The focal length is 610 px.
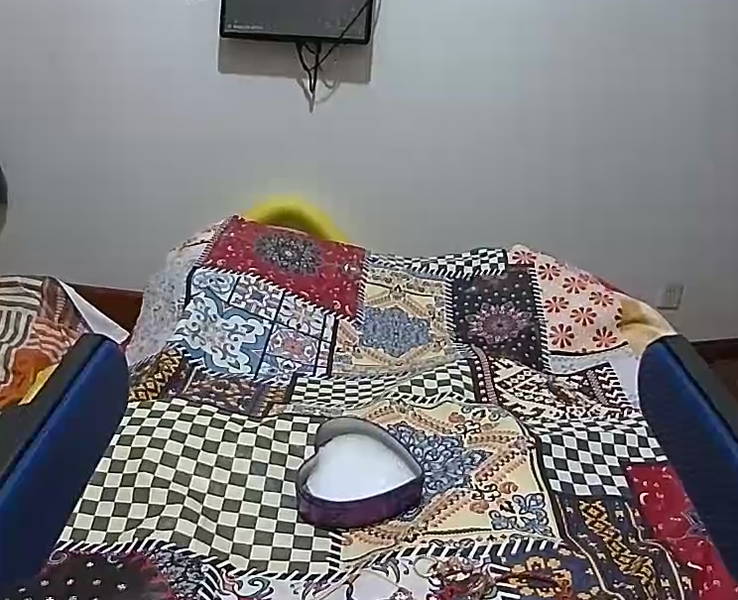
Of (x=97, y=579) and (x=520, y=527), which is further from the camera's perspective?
(x=520, y=527)

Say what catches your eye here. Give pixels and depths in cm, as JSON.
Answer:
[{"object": "open heart-shaped box", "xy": [359, 471], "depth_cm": 49.8}, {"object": "patchwork bedspread", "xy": [222, 469], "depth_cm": 50.1}]

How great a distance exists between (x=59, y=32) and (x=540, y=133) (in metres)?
1.43

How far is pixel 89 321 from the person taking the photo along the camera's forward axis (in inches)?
43.20

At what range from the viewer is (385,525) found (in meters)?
0.47

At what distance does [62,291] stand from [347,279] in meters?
0.58

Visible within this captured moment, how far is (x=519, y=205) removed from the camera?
5.642 feet

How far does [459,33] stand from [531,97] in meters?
0.27

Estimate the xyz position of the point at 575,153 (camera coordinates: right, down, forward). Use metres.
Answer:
(0.603, -0.410, 1.664)

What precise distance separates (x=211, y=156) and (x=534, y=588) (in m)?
1.50

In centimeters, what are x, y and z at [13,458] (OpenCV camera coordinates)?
(-5.4, 2.7, 8.1)

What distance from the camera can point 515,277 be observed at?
1006 mm

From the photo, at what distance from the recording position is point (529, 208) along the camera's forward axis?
1726mm

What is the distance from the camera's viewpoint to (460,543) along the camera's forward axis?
1.357 ft

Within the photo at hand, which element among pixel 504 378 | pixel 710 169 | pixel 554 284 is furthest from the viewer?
pixel 710 169

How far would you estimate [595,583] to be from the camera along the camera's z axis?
0.37m

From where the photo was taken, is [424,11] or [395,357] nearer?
[395,357]

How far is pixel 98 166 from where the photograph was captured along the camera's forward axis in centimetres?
163.0
